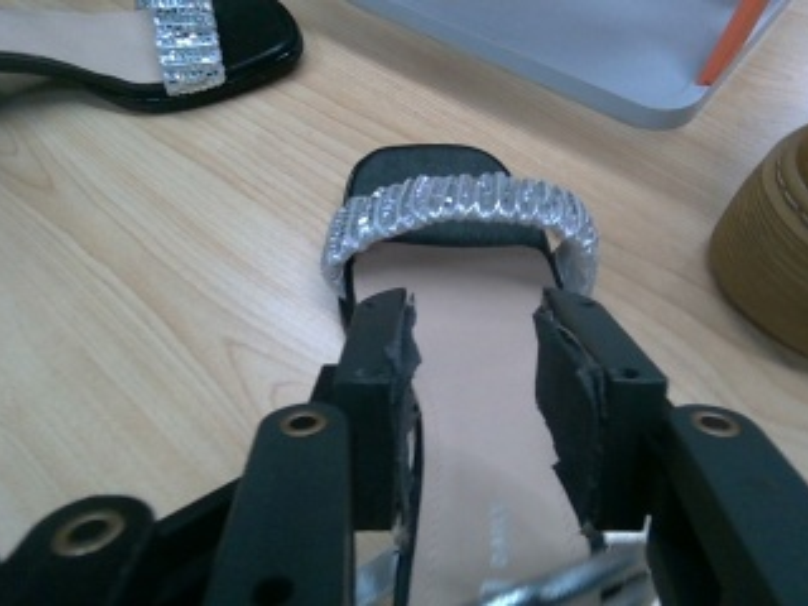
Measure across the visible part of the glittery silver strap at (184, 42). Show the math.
Physical size: about 2.9 cm
Edges: (158, 48), (218, 36)
Size in pixels = sqrt((218 - 158)^2 + (48 - 36)^2) = 61 px
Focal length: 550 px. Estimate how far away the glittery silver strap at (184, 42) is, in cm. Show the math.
Depth = focal length * physical size / size in pixels = 550 * 2.9 / 61 = 26.1 cm
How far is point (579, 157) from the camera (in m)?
0.261
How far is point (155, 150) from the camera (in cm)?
28.0
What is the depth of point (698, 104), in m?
0.264
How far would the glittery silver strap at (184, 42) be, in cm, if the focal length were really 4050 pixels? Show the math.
Depth = focal length * physical size / size in pixels = 4050 * 2.9 / 61 = 192.5 cm
